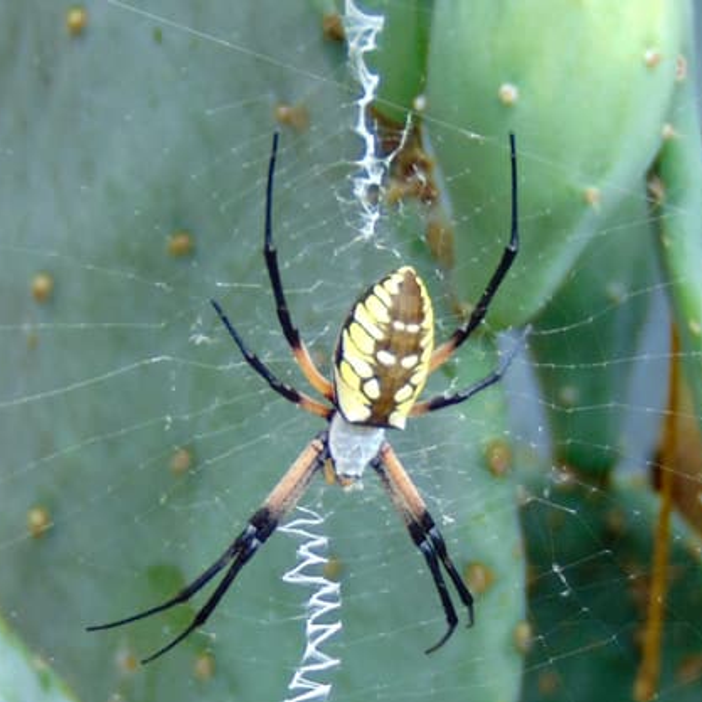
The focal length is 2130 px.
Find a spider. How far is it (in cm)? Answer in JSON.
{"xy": [356, 416], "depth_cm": 25.6}
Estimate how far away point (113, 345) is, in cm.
22.0
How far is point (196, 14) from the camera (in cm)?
21.2
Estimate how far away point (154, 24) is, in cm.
21.5
